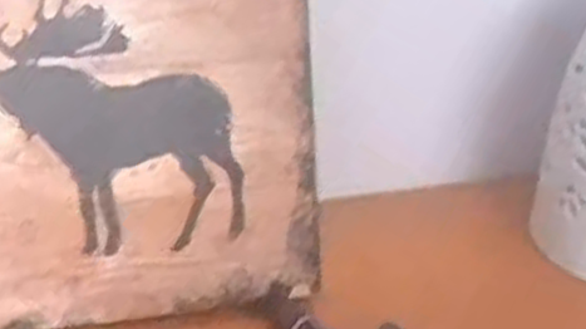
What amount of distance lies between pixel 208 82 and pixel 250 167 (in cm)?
6.6

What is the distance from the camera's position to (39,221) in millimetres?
637

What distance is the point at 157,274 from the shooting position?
0.668 meters

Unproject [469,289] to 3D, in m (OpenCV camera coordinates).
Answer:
(0.143, 0.101, 0.801)

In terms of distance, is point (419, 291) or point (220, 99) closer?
point (220, 99)

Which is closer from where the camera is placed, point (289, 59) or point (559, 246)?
point (289, 59)

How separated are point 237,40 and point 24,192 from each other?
6.66 inches

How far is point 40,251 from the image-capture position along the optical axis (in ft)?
2.117

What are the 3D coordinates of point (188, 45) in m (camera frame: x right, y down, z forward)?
(-0.068, -0.077, 0.640)

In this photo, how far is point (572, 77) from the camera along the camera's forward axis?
0.724 m

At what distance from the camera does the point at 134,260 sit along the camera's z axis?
663mm

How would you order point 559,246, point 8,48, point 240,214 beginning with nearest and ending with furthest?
1. point 8,48
2. point 240,214
3. point 559,246

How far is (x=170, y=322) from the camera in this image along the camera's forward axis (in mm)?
675

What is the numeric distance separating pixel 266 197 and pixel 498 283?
8.77 inches

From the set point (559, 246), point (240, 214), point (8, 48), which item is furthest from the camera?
point (559, 246)

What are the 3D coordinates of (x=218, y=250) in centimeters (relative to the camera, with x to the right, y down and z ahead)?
(-5.1, 5.9, 67.6)

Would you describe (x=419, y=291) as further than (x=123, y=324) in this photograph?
Yes

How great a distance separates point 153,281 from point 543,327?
1.031ft

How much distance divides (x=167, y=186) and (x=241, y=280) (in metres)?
0.087

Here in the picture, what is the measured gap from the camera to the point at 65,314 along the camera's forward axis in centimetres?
66.0

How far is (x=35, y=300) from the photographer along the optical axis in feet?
2.142

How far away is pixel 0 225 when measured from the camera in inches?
24.88

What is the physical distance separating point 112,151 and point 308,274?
0.163m
